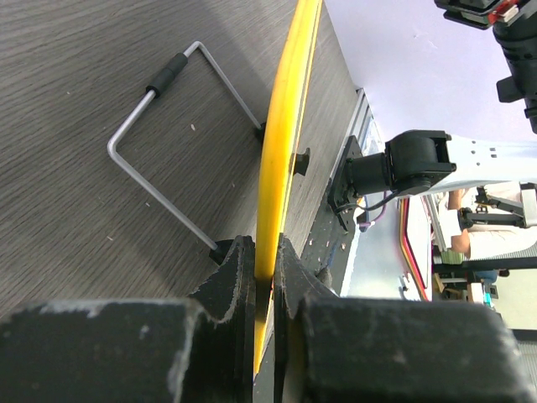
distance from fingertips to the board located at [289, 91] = 8.7 centimeters.
